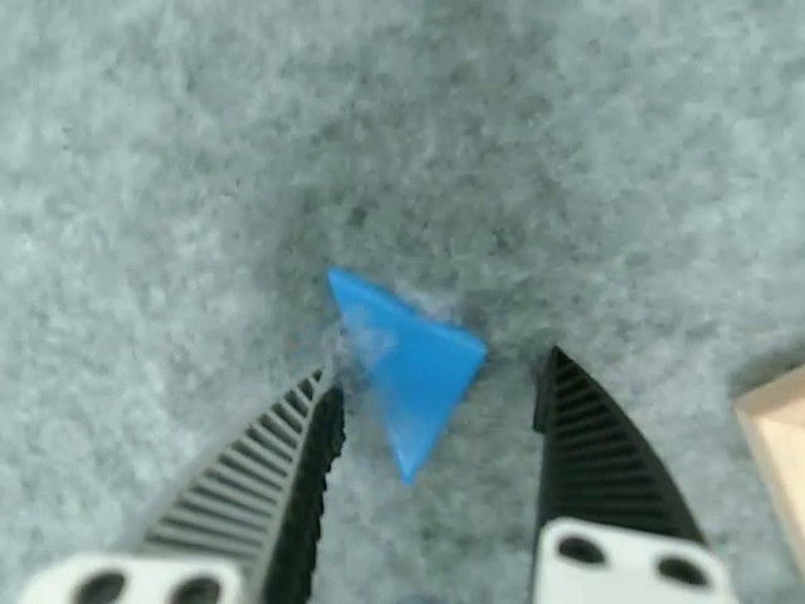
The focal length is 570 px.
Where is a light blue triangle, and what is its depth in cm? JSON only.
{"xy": [409, 365], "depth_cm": 11.7}
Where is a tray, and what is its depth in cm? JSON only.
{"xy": [774, 429], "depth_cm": 11.5}
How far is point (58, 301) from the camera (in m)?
0.12
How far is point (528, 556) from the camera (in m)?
0.13
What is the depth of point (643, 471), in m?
0.09
